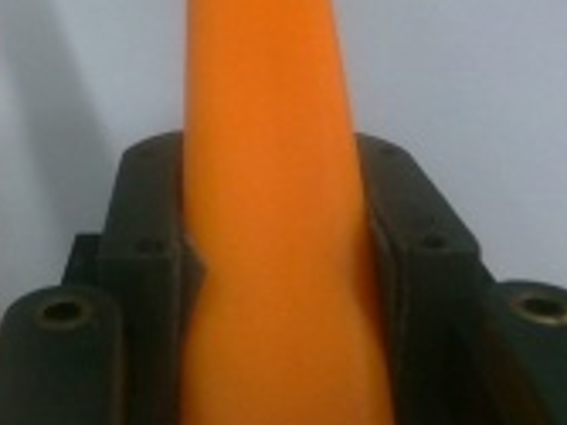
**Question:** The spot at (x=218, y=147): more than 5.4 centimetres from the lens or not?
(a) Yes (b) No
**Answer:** a

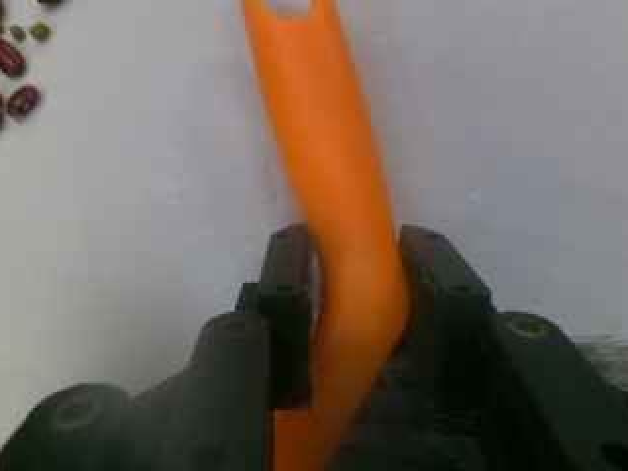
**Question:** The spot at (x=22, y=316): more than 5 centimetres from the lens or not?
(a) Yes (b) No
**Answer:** a

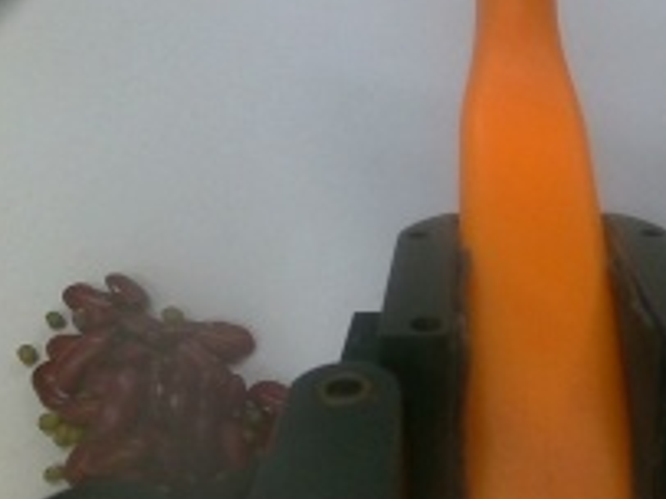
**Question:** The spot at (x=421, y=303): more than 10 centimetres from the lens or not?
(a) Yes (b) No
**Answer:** b

